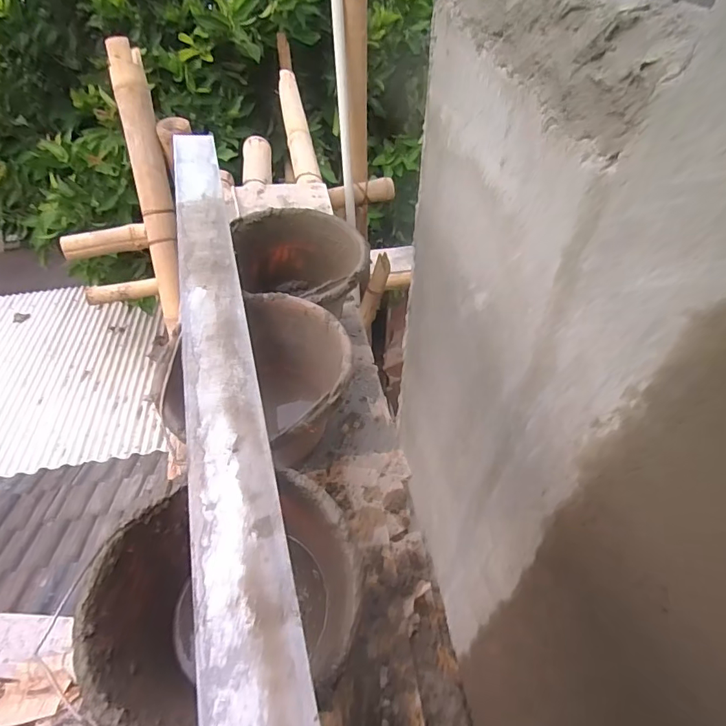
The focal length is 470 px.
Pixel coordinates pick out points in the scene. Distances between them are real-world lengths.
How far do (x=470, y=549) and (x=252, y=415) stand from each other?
1090mm

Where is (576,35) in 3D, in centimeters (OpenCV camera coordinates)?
(28.0, -42.8, 61.5)

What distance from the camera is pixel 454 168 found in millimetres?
1063

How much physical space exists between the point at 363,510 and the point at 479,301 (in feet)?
1.951

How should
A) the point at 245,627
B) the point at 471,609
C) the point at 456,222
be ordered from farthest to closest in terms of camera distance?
the point at 471,609 > the point at 456,222 > the point at 245,627

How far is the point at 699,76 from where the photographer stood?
1.391 ft

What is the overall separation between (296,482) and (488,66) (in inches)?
31.86

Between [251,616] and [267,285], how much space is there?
62.2 centimetres

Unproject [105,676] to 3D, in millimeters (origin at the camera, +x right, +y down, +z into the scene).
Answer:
(-214, 260, 389)

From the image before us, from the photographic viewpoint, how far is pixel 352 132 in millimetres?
1222

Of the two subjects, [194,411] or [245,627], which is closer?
[245,627]

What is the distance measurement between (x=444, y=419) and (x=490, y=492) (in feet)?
1.203

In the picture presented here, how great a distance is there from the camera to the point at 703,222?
43.8 centimetres

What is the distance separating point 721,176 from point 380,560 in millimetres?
518

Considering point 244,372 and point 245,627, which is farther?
point 244,372

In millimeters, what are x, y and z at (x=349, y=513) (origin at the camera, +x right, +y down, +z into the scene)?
(-18, 192, 600)

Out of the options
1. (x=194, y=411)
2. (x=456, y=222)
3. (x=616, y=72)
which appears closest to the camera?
(x=194, y=411)

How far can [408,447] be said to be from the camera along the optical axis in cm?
209.1

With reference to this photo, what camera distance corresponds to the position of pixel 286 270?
87.3 centimetres

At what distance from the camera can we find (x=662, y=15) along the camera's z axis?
1.669 feet

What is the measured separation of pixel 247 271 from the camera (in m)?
0.831

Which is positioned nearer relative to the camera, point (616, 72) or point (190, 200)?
point (616, 72)

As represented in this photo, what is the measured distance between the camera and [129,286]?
2.203 metres
